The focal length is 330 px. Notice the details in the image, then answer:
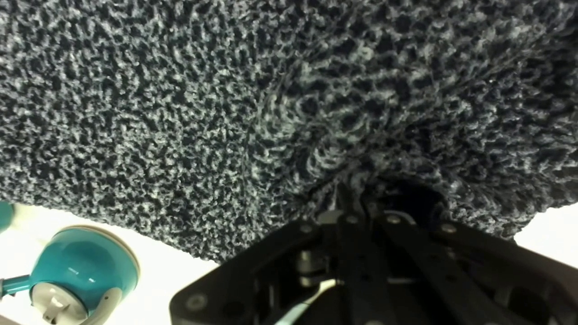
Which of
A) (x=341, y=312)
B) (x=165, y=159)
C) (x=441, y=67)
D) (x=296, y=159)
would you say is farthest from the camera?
(x=165, y=159)

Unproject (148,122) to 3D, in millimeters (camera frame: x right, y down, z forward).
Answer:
(-124, -36, 292)

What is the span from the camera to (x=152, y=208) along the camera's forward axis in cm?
31.4

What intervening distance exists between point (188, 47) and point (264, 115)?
0.322 feet

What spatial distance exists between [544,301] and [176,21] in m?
0.260

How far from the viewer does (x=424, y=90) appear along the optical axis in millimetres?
168

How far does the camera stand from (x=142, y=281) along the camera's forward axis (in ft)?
1.512

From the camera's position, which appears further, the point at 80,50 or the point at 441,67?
the point at 80,50

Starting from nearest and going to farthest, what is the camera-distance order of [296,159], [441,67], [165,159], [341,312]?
[341,312] → [441,67] → [296,159] → [165,159]

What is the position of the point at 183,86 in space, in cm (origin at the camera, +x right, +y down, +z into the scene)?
(-8.7, -6.3, 27.0)

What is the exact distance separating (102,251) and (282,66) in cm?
34.6

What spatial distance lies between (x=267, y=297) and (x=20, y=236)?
51.1cm

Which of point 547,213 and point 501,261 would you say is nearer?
point 501,261

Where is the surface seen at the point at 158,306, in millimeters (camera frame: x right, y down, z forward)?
(-191, 208, 482)

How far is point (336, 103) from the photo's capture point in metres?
0.167

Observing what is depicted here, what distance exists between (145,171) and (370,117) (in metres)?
0.227

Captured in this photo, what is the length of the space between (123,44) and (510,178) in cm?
30.1

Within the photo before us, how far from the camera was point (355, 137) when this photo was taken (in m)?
0.169

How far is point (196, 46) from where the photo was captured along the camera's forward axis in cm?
24.6

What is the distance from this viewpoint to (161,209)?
31.2 cm

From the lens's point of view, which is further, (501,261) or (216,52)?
(216,52)

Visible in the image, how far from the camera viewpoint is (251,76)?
242 millimetres

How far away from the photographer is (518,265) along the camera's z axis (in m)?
0.100
